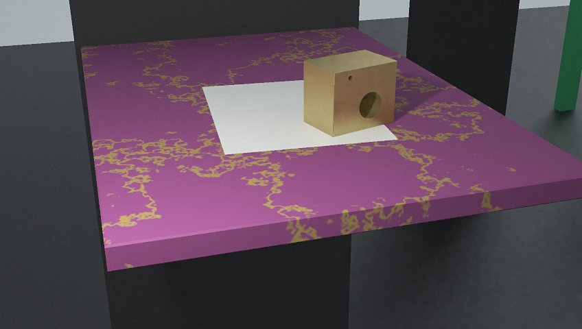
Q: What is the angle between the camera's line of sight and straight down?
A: Approximately 66°
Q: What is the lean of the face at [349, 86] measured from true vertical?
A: Approximately 0°
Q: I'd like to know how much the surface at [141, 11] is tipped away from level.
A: Approximately 90°
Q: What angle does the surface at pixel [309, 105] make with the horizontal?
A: Approximately 90°
